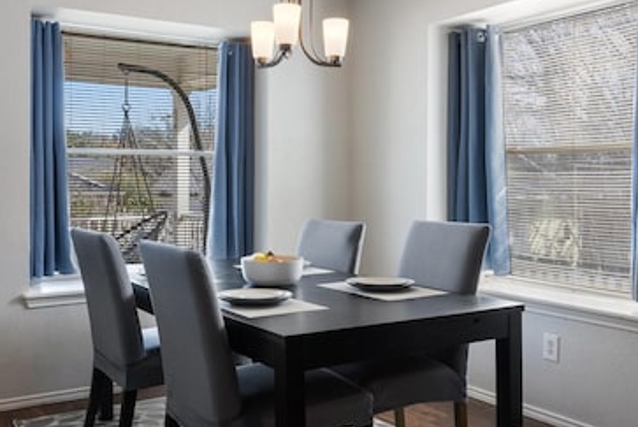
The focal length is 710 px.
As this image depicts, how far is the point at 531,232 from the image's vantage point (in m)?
3.69

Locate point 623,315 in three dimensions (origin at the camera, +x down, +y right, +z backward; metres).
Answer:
(0.41, 1.23, -2.98)

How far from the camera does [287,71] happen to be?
13.6 ft

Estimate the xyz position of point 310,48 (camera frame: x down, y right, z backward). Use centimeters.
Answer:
(-101, -6, -428)

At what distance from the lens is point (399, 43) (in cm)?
402

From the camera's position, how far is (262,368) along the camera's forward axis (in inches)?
96.0

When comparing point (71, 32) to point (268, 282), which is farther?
point (71, 32)

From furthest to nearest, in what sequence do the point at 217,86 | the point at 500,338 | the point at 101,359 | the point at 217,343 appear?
1. the point at 217,86
2. the point at 101,359
3. the point at 500,338
4. the point at 217,343

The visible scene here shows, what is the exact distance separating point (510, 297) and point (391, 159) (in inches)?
42.0

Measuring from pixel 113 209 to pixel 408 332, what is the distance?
2340 millimetres

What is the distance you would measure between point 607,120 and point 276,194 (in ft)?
5.93

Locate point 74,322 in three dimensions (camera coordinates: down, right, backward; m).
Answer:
(0.55, -1.24, -3.54)

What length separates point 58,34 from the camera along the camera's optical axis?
139 inches

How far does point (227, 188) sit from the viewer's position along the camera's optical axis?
4112mm

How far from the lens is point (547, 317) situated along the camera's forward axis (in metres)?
3.33

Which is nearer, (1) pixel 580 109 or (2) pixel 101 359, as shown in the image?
(2) pixel 101 359

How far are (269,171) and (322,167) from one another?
14.5 inches

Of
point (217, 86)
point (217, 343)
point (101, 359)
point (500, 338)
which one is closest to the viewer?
point (217, 343)

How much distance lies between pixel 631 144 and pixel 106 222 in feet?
8.82

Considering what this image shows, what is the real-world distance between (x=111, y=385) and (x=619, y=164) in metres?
2.48

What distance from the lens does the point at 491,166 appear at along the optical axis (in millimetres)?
3716

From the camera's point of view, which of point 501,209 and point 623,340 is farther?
point 501,209

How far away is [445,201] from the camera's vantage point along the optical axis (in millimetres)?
3955
